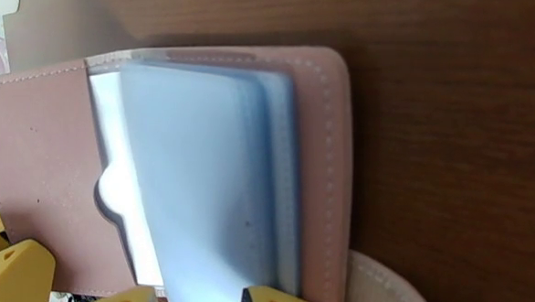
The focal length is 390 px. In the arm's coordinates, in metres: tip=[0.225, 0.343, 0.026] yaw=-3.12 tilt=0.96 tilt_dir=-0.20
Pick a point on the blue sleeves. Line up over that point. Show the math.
Blue sleeves: at (211, 188)
Where the gripper would land: (234, 284)
Error right in the picture ≈ -0.006 m
Error up in the picture ≈ 0.028 m
Picture right, in the arm's axes = (cos(yaw), sin(yaw)) = (cos(-3.12), sin(-3.12)) = (-1.000, -0.022)
Picture up, in the arm's axes = (-sin(yaw), cos(yaw)) = (0.022, -1.000)
Move = error right * picture right + error up * picture up = -0.006 * (-1.000, -0.022) + 0.028 * (0.022, -1.000) = (0.007, -0.028) m
Goal = tip + move = (0.225, 0.343) + (0.007, -0.028) = (0.232, 0.315) m
Length of the move = sqrt(0.007^2 + (-0.028)^2) = 0.029 m
Lined up before the move (within 0.02 m)? 0.029 >= 0.02, so no
